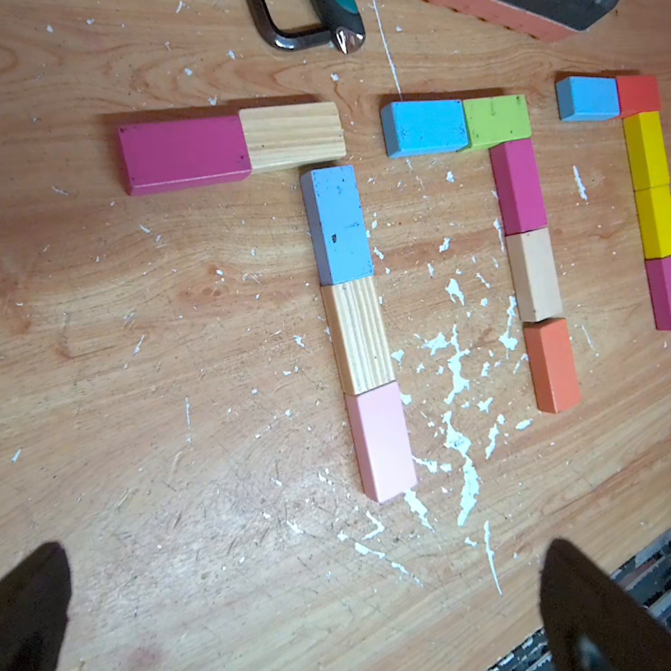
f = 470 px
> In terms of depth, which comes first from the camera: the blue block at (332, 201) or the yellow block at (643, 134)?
The blue block
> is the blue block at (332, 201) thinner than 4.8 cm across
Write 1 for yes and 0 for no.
1
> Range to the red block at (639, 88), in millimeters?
407 mm
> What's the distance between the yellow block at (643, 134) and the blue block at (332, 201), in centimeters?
32.1 cm
